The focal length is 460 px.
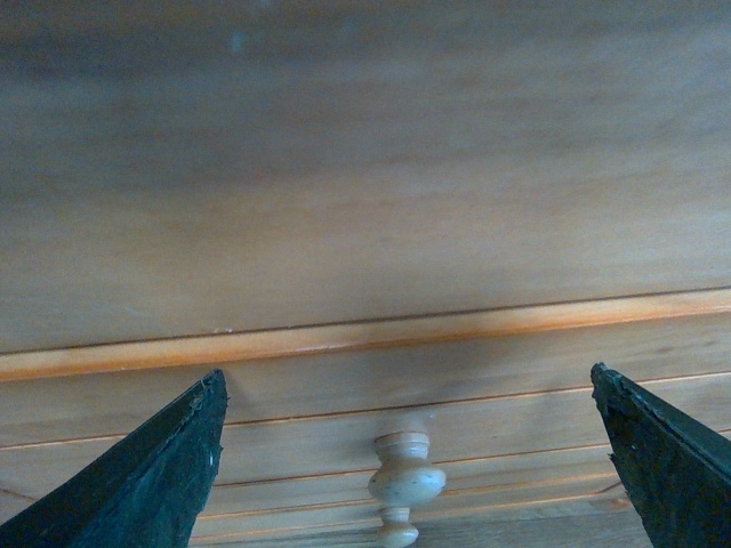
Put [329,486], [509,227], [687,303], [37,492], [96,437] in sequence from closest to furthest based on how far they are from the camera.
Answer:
[509,227] → [687,303] → [96,437] → [37,492] → [329,486]

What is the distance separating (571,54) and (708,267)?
6.2 cm

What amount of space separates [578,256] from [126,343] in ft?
0.294

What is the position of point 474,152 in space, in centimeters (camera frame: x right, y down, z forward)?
(1.5, -1.7, 6.1)

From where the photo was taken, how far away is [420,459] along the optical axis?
0.139 meters

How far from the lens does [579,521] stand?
43.3cm

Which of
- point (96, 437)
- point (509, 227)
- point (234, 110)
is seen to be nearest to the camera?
point (234, 110)

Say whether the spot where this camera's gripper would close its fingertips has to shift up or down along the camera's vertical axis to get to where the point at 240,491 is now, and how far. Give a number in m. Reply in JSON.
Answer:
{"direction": "down", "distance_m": 0.066}

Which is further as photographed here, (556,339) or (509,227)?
(556,339)

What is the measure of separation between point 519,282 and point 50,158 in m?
0.076

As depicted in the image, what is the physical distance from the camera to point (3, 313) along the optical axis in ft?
0.262

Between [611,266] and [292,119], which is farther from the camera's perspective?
[611,266]

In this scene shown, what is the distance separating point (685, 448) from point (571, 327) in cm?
2.9

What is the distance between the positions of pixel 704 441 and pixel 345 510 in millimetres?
218

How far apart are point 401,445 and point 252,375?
62 mm

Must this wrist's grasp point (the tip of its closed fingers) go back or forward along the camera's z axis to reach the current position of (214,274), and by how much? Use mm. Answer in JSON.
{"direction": "back", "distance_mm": 24}

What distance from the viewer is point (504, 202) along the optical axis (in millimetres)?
69

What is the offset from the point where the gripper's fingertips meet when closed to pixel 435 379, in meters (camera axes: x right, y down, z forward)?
(0.009, 0.001, 0.008)

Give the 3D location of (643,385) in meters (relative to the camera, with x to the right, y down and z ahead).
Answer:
(0.078, 0.030, 0.126)

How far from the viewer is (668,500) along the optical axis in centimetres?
7.9

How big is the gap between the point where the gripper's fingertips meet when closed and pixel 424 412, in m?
0.034

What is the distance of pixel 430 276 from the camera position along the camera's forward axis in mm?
82

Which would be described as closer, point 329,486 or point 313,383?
point 313,383

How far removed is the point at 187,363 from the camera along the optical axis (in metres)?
0.095

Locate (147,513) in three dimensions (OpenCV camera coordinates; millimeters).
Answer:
(-34, 36, 70)

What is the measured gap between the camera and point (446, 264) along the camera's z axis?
0.262ft

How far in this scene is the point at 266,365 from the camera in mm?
96
